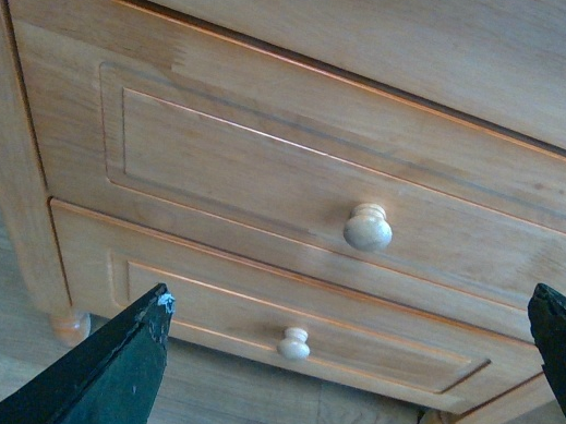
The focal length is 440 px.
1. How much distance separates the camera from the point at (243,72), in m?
approx. 0.188 meters
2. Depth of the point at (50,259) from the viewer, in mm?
approx. 333 millimeters
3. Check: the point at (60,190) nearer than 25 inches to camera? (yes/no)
yes
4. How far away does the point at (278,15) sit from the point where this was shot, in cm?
approx. 16.5 centimeters
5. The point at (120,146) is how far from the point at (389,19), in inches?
approx. 6.0 inches
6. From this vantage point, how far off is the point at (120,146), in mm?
approx. 235 millimeters
